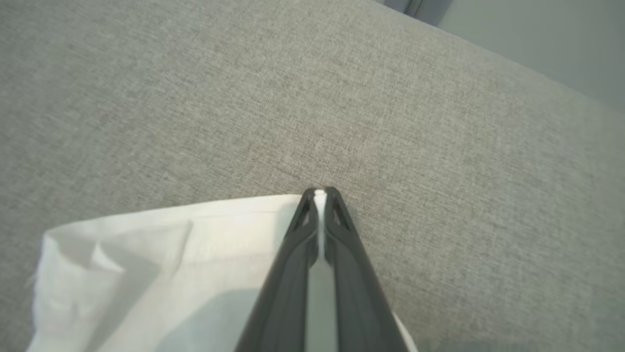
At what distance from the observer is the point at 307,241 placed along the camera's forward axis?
0.075 metres

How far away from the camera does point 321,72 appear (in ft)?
0.366

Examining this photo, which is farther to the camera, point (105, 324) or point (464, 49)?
point (464, 49)

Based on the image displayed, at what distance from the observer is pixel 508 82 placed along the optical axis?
12.4cm

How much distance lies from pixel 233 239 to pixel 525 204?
12.3cm

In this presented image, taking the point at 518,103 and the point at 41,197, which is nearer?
the point at 41,197

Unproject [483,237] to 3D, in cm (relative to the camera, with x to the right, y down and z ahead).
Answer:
(7.0, 2.5, 9.7)

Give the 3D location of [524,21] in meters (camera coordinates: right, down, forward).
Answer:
(0.327, -0.238, 0.353)

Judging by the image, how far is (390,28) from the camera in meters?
0.127

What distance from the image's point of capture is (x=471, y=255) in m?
0.095

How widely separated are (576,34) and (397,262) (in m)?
0.498

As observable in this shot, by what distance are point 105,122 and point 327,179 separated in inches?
3.69

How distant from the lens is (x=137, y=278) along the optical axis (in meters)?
0.082

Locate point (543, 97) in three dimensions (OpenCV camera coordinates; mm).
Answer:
(124, -42, 124)

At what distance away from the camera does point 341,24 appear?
4.84 inches

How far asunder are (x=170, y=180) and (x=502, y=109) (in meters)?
0.156

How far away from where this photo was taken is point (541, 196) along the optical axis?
105 millimetres

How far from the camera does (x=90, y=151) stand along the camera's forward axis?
9.2cm

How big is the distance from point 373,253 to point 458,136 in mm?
67

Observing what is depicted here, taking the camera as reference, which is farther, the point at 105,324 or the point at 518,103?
the point at 518,103

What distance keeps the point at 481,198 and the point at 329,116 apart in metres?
0.074
